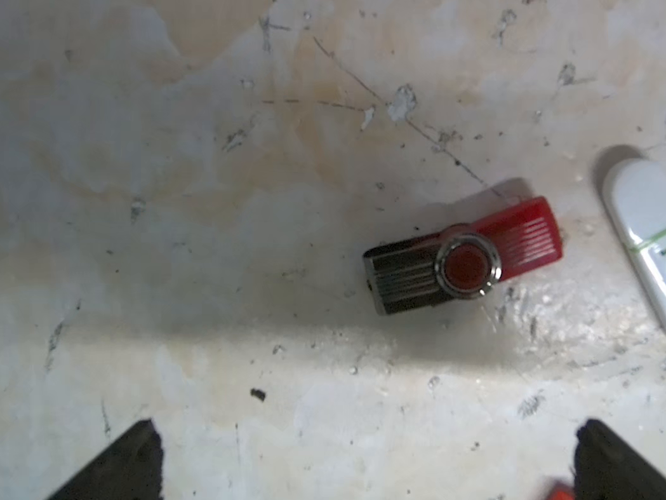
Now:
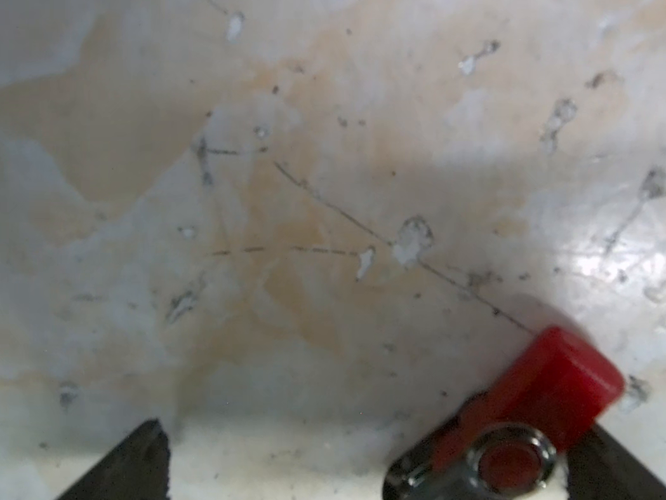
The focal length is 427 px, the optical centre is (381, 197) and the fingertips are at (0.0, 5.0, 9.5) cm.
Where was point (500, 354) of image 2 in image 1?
[458, 198]
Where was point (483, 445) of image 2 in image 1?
[447, 247]
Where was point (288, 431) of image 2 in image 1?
[298, 252]
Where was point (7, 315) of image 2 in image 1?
[106, 139]
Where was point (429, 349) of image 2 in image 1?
[408, 190]
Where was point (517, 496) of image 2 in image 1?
[464, 293]
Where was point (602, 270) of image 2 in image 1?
[531, 136]
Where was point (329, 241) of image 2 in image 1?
[345, 98]
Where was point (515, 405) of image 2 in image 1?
[479, 232]
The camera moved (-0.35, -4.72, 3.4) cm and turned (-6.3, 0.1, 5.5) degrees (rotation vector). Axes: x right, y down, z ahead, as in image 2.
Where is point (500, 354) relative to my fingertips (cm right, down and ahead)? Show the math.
Same point in image 1: (458, 198)
Lens distortion: small
Without the rotation = (458, 198) rotated by (6.3, -0.1, -5.5) degrees = (455, 144)
Disparity in y = 144 − 354 = -210 px
Pixels from centre = 144 − 197 = -53 px
Depth = (focal length × move down − pixels from centre × move ahead) / disparity = (427 × (-4.72) − (-53) × 3.4) / (-210) = (-2015.44 − (-180.2)) / (-210) = -1835.24 / (-210) = 8.7 cm
Right of the camera ≈ 2.4 cm
Down from the camera ≈ 3.0 cm
From the fingertips = (right, down, depth) − fingertips = (2.4, 3.0, 8.7) − (0.0, 5.0, 9.5) = (2.4, -2.0, -0.8) cm
Would the fingertips close on that exact spot? no
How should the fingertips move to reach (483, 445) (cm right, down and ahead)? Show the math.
Same point in image 1: (447, 247)
Lens distortion: small
Without the rotation = (447, 247) rotated by (6.3, -0.1, -5.5) degrees = (448, 193)
Disparity in y = 193 − 445 = -252 px
Pixels from centre = 193 − 197 = -4 px
Depth = (focal length × move down − pixels from centre × move ahead) / disparity = (427 × (-4.72) − (-4) × 3.4) / (-252) = (-2015.44 − (-13.6)) / (-252) = -2001.84 / (-252) = 7.9 cm
Right of the camera ≈ 1.9 cm
Down from the camera ≈ 4.3 cm
From the fingertips = (right, down, depth) − fingertips = (1.9, 4.3, 7.9) − (0.0, 5.0, 9.5) = (1.9, -0.7, -1.6) cm
Would the fingertips close on that exact spot? maybe
